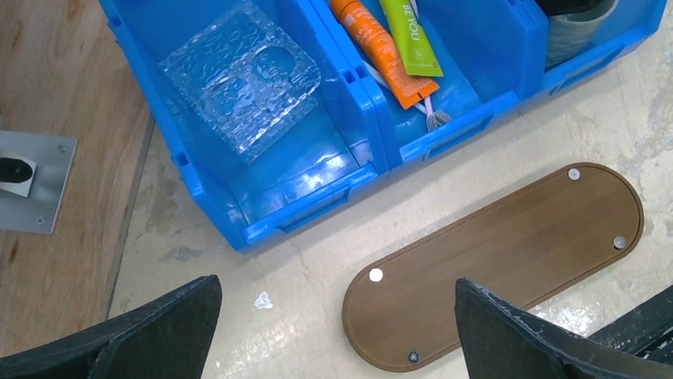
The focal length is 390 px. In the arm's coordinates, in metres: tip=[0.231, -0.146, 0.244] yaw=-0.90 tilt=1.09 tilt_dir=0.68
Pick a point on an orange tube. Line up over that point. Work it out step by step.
Orange tube: at (413, 88)
Going straight down, the gripper lands at: (347, 306)
Error right in the image ≈ 0.065 m
Error up in the image ≈ 0.218 m
Image right, in the arm's axes = (cos(yaw), sin(yaw)) = (cos(-0.90), sin(-0.90)) = (0.622, -0.783)
Image up, in the arm's axes = (-sin(yaw), cos(yaw)) = (0.783, 0.622)
Move = error right × image right + error up × image up = 0.065 × (0.622, -0.783) + 0.218 × (0.783, 0.622) = (0.211, 0.085) m
Target = tip + move = (0.231, -0.146) + (0.211, 0.085) = (0.442, -0.061) m
Length of the move = √(0.211² + 0.085²) = 0.227 m
Lined up before the move (within 0.02 m)? 0.227 ≥ 0.02, so no
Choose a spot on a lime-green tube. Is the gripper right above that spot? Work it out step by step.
Lime-green tube: at (422, 64)
Going straight down, the gripper lands at: (347, 306)
Error right in the image ≈ 0.073 m
Error up in the image ≈ 0.241 m
Image right, in the arm's axes = (cos(yaw), sin(yaw)) = (cos(-0.90), sin(-0.90)) = (0.622, -0.783)
Image up, in the arm's axes = (-sin(yaw), cos(yaw)) = (0.783, 0.622)
Move = error right × image right + error up × image up = 0.073 × (0.622, -0.783) + 0.241 × (0.783, 0.622) = (0.234, 0.093) m
Target = tip + move = (0.231, -0.146) + (0.234, 0.093) = (0.465, -0.053) m
Length of the move = √(0.234² + 0.093²) = 0.252 m
Lined up (within 0.02 m)? 0.252 ≥ 0.02, so no
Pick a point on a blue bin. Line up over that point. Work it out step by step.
Blue bin: at (360, 138)
Going straight down, the gripper lands at: (347, 306)
Error right in the image ≈ 0.009 m
Error up in the image ≈ 0.142 m
Image right, in the arm's axes = (cos(yaw), sin(yaw)) = (cos(-0.90), sin(-0.90)) = (0.622, -0.783)
Image up, in the arm's axes = (-sin(yaw), cos(yaw)) = (0.783, 0.622)
Move = error right × image right + error up × image up = 0.009 × (0.622, -0.783) + 0.142 × (0.783, 0.622) = (0.117, 0.081) m
Target = tip + move = (0.231, -0.146) + (0.117, 0.081) = (0.348, -0.065) m
Length of the move = √(0.117² + 0.081²) = 0.142 m
Lined up before the move (within 0.02 m)? 0.142 ≥ 0.02, so no
